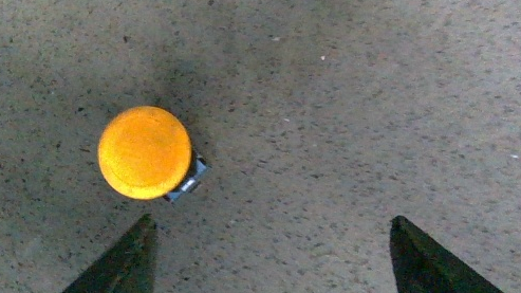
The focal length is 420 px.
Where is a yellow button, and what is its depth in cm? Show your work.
Position in the image: (145, 144)
Endpoints: (112, 186), (178, 119)
Size in the image = √((178 - 112)² + (186 - 119)²) = 94 px
True size ≈ 3.7 cm
Distance = focal length · true size / size in the image = 420 · 3.7 / 94 = 16.5 cm
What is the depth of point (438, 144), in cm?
23.7
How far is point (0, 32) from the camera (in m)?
0.255
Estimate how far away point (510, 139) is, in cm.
23.7
